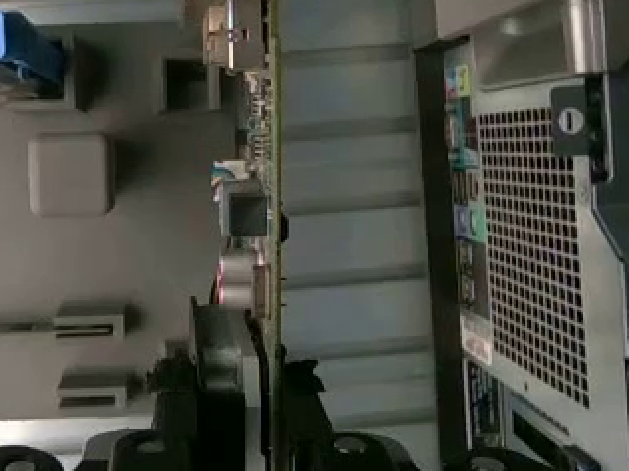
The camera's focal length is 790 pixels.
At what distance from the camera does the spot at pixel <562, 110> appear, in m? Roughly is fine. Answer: 0.28 m
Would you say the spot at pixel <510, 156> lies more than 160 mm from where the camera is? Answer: yes
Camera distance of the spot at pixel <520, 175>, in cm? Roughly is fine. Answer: 34 cm
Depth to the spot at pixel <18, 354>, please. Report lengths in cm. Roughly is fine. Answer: 40 cm
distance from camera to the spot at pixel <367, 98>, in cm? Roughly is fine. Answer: 42 cm
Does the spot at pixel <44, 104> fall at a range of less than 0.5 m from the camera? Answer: yes
